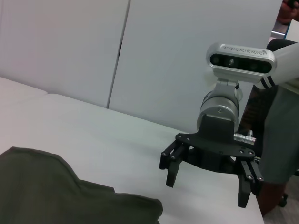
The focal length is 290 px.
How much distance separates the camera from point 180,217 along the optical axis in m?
0.429

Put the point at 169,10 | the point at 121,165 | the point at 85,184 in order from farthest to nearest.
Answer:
the point at 169,10
the point at 121,165
the point at 85,184

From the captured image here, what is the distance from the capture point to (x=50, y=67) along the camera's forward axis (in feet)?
2.875

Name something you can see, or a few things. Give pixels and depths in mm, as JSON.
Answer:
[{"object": "shirt", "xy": [54, 193], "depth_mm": 401}, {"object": "seated person", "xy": [283, 121], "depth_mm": 1098}]

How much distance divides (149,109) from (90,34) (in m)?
0.273

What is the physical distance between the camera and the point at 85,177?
471mm

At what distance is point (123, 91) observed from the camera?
85.2 cm

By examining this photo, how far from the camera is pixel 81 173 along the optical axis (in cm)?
48.0

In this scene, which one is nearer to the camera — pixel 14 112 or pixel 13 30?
pixel 14 112

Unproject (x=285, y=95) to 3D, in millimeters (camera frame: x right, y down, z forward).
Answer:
(498, -59, 1081)

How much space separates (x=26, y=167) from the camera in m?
0.441

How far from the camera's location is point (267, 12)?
742 mm

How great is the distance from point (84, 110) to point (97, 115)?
0.045m

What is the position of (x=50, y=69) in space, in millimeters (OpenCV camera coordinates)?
(-298, -129, 877)

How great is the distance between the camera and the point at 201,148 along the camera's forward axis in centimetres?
34.5

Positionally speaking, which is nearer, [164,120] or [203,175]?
[203,175]

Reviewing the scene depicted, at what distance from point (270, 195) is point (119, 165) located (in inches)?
38.31

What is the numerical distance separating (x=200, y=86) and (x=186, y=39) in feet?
0.440
